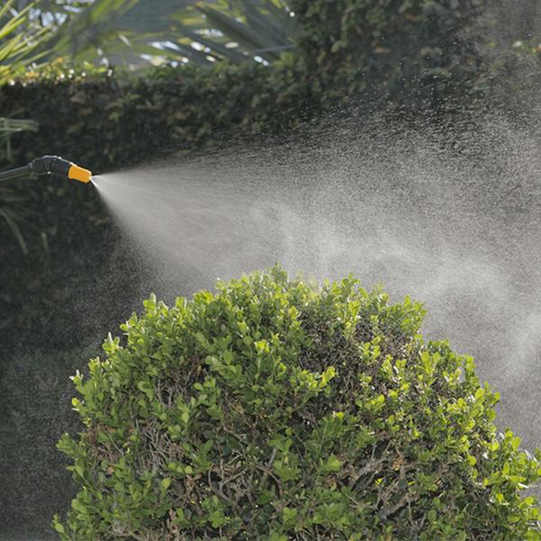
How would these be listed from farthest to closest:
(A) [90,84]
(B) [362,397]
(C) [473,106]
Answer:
1. (A) [90,84]
2. (C) [473,106]
3. (B) [362,397]

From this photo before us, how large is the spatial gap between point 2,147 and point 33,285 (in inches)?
37.1

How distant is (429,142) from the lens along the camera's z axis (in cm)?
1021

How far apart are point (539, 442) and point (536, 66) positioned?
1.99 meters

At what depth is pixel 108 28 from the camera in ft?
58.5

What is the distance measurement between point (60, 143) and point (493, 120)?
3160mm

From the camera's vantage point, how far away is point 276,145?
11.0 metres

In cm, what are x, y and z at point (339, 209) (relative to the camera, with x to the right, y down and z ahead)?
(39, -34, 1063)

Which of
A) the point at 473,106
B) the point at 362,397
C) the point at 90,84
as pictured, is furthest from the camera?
the point at 90,84

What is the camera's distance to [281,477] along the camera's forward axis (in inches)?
198

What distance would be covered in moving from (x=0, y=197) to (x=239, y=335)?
21.4 feet

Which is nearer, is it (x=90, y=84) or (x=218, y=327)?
(x=218, y=327)

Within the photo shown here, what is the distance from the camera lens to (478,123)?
32.9 ft

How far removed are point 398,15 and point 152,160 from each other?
2080 millimetres

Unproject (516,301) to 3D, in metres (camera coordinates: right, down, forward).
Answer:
(1.31, 0.17, 10.06)

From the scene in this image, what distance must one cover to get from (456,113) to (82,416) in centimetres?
488

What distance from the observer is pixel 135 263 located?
37.8ft

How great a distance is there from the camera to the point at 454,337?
10234 mm

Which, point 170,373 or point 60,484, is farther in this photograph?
point 60,484

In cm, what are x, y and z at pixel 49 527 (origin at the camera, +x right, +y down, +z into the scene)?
(-131, 153, 1116)

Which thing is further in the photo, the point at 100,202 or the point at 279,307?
the point at 100,202

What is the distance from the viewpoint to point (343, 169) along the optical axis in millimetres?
10656

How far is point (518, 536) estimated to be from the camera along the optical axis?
5.30m
